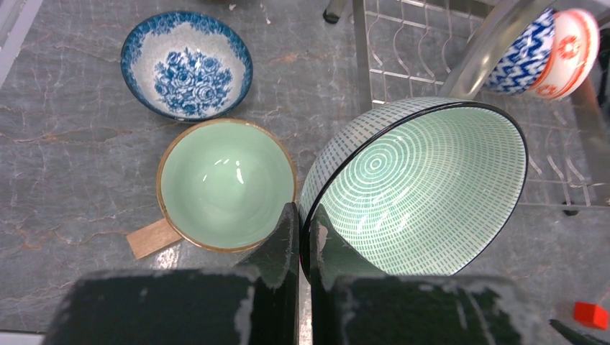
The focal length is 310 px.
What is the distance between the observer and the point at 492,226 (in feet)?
0.525

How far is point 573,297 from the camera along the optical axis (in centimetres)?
43.6

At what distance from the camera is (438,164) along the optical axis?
0.164 metres

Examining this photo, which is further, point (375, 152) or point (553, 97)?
point (553, 97)

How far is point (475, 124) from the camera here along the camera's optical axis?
0.134 meters

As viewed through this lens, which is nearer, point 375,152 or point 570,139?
point 375,152

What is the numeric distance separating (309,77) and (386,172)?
264 mm

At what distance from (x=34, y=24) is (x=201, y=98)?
0.180 m

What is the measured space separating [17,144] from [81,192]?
0.237 feet

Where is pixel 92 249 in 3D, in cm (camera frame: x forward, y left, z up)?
(28.3, 20.0, -7.0)

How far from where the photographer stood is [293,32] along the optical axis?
1.337 ft

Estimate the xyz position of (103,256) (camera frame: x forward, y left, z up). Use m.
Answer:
(0.284, 0.191, -0.077)

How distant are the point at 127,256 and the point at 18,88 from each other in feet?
0.638

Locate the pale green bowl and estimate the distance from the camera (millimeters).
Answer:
(226,186), 308 millimeters

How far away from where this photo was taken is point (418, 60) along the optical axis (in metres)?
0.460

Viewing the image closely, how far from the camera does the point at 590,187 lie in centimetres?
50.6

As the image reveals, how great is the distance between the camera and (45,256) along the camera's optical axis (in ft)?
0.891

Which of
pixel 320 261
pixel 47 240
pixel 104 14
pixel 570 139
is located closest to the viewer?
pixel 320 261
